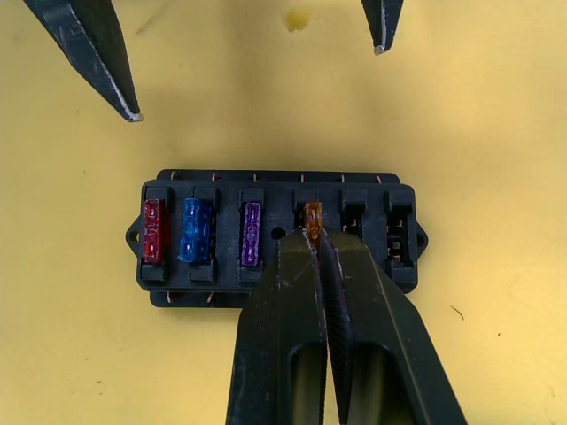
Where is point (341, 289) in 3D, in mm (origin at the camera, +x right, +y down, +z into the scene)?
(11, 15, 68)

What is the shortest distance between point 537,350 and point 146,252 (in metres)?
0.138

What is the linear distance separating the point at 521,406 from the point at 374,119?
0.377ft

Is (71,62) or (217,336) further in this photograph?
(217,336)

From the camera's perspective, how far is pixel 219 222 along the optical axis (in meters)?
0.117

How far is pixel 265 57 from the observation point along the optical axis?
5.62 inches

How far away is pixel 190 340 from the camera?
0.125 metres

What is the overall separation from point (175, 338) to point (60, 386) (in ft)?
0.147

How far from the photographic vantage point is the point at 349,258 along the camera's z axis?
0.076 metres

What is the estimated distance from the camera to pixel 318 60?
0.142m

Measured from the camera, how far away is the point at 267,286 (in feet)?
0.231

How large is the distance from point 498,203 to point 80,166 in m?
0.161

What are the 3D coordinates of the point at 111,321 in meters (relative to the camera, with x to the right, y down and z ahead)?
(-0.063, 0.040, 0.127)

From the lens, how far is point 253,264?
0.111 m

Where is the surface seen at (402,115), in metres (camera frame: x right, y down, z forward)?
(0.047, -0.038, 0.137)

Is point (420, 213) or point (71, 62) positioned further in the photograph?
point (420, 213)

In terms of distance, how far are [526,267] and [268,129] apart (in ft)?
0.357

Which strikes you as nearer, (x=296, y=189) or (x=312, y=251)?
(x=312, y=251)

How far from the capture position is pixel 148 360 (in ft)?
0.408

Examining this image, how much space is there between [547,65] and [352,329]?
145 millimetres

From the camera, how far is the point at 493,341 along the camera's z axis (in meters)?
0.123
